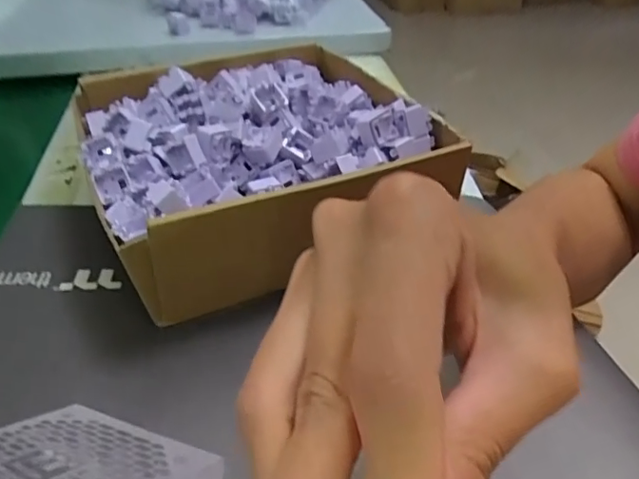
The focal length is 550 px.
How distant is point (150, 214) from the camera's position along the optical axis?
28.0 centimetres

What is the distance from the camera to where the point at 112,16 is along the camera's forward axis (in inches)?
28.50

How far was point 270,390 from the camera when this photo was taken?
0.134 meters

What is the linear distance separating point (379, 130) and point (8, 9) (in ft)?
2.423

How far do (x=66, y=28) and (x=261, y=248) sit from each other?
697 millimetres

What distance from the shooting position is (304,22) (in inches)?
26.30

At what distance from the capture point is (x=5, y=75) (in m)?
0.550

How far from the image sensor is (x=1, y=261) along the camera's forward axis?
0.403 metres

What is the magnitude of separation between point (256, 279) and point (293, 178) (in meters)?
0.084

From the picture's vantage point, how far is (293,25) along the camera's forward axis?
654 millimetres

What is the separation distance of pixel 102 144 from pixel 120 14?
0.466 m

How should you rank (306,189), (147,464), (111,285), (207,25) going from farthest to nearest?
(207,25) → (111,285) → (306,189) → (147,464)

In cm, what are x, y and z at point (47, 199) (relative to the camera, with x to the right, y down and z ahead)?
(-21.5, -3.2, 43.5)

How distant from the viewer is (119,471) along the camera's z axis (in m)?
0.229

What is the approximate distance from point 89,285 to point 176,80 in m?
0.150

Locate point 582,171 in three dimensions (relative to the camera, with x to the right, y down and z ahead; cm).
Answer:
(17.6, -4.6, 36.9)

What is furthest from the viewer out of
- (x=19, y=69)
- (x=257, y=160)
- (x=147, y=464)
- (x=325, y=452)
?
(x=19, y=69)

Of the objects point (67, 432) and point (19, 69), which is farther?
point (19, 69)

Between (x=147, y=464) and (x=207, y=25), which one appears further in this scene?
(x=207, y=25)

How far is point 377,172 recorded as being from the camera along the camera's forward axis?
0.970ft

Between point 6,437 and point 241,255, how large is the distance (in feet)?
0.433

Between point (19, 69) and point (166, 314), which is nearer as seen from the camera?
point (166, 314)

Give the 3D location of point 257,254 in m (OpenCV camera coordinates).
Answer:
(-0.033, 0.008, 0.293)
